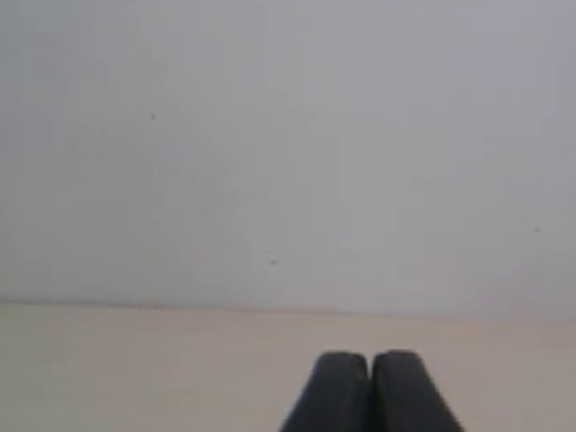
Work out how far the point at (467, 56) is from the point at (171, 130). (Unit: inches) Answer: approximately 9.1 inches
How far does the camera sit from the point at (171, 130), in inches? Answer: approximately 27.1 inches
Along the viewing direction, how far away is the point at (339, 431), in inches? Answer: approximately 3.7 inches
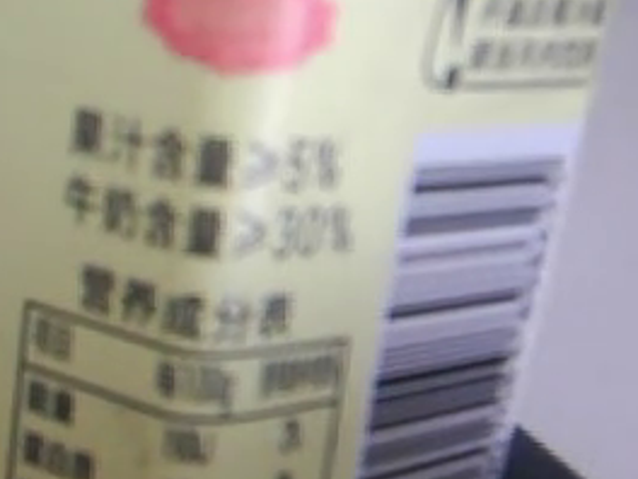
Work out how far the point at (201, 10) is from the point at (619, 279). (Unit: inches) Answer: approximately 7.6 inches
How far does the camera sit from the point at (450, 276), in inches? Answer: approximately 3.4 inches
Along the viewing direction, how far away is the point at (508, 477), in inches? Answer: approximately 4.1 inches
